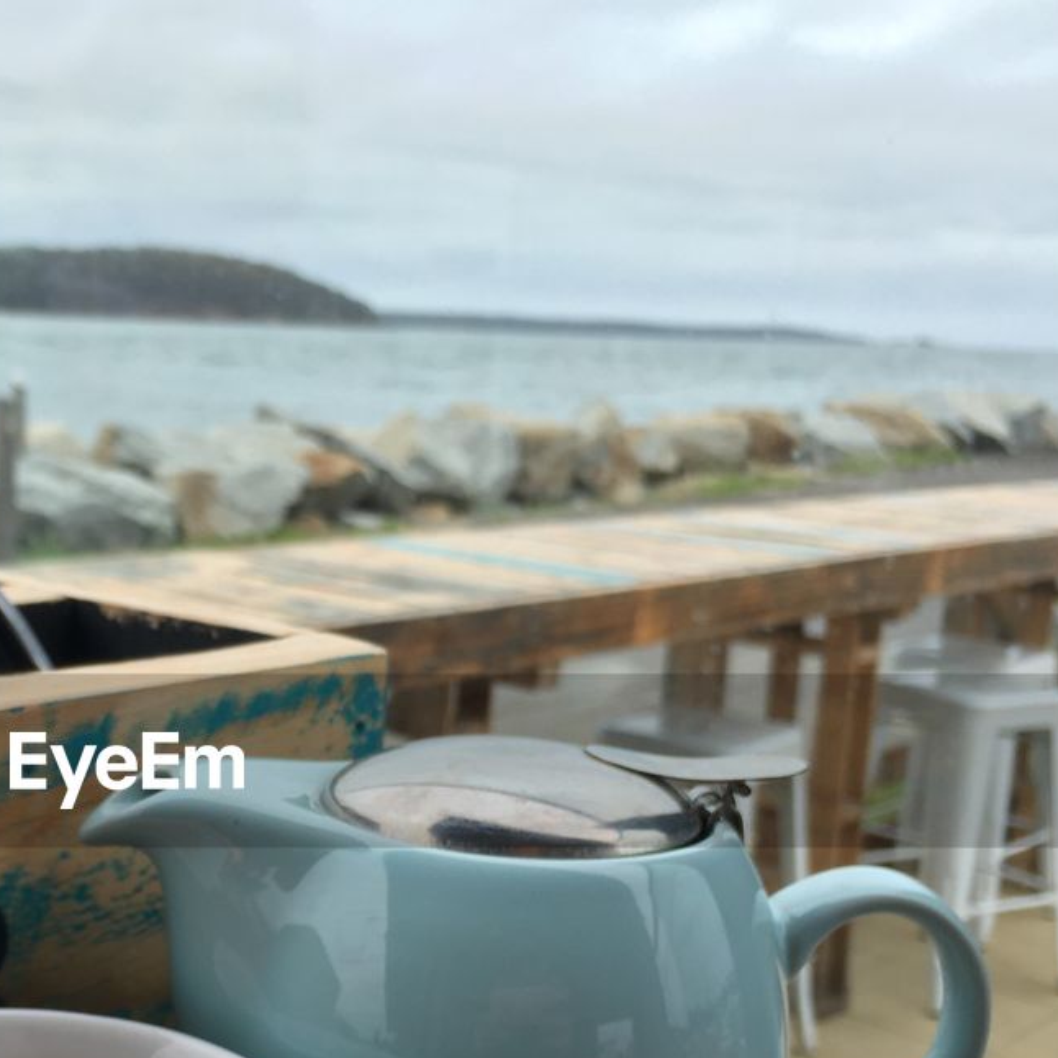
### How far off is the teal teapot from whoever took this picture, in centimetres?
It's 44.1 centimetres away.

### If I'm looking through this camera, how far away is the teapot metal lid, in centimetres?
It's roughly 47.2 centimetres from the lens.

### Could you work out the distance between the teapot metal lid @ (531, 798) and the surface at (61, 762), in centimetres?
About 11.4 centimetres apart.

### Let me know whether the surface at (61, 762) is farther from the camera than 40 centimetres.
yes

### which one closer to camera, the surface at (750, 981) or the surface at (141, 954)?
The surface at (750, 981) is closer.

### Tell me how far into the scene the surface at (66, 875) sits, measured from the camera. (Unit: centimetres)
Its depth is about 53.0 centimetres.

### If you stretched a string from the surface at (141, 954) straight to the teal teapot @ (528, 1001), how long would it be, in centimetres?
It comes to 14.1 centimetres.

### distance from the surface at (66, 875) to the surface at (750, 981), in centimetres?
16.3 centimetres

